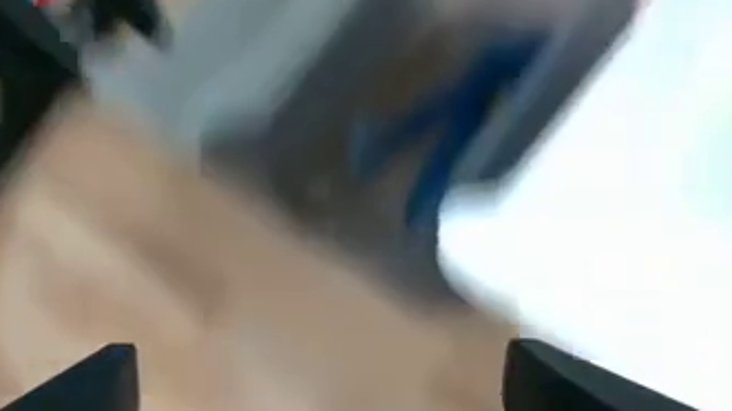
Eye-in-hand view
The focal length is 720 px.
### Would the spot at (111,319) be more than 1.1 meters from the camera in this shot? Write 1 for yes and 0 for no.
0

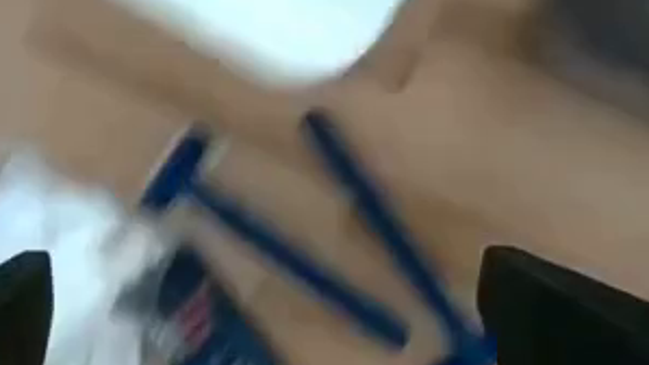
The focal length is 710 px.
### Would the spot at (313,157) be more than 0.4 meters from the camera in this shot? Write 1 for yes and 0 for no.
0

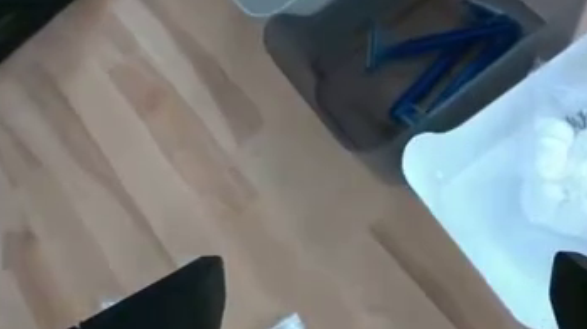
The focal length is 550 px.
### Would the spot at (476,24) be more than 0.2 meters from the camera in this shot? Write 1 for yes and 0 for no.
1

